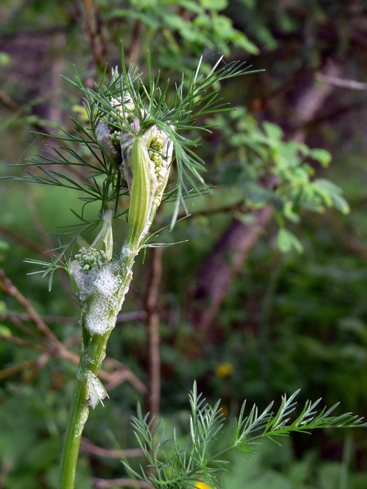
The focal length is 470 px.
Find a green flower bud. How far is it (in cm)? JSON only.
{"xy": [145, 179], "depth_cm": 17.5}
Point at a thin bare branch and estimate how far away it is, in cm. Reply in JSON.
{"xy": [154, 334], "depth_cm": 38.8}
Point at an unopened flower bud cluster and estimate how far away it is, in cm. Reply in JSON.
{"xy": [116, 119], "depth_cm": 18.2}
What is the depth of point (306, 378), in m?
0.57
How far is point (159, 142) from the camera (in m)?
0.18
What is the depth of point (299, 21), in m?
0.50
